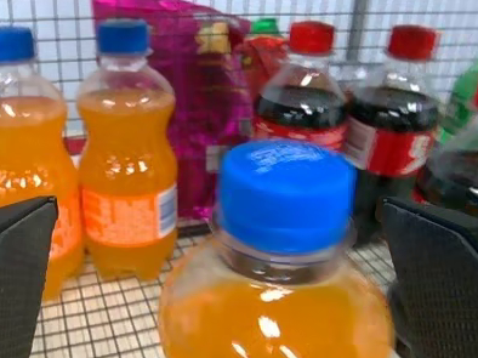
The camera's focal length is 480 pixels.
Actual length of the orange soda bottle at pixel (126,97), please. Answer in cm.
15.4

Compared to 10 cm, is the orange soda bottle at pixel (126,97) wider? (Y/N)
N

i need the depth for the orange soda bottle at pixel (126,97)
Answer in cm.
27.2

